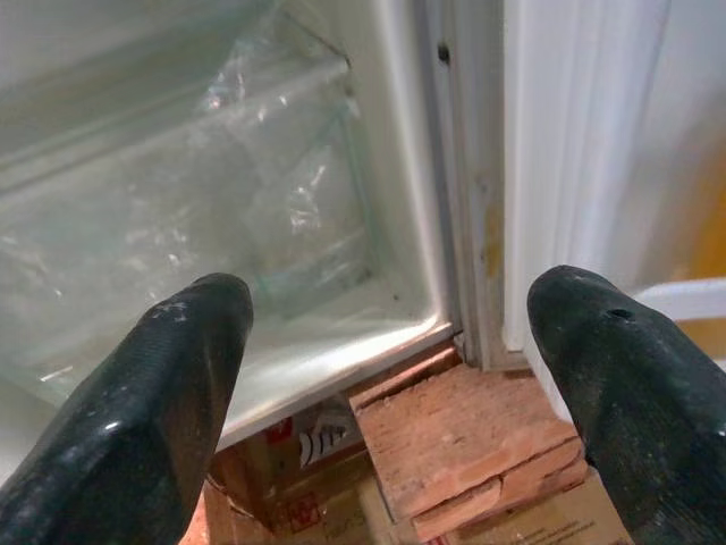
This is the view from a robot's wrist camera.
Does the gap between the lens and the surface at <511, 135> exceed 0.1 meters? yes
camera distance: the surface at <656, 319> less than the surface at <272, 313>? yes
What's the spatial distance between the surface at <537, 184> and the surface at <446, 166>? 0.063 meters
Give me the direct distance from the surface at <656, 319> to the surface at <432, 107>. 0.214 meters
How far is the surface at <347, 333> from the surface at <511, 135>? 0.263 meters
Is the camera more than 0.7 meters away from the surface at <446, 166>? no
So how far away from us is the surface at <537, 184> in this picture? 0.239 meters
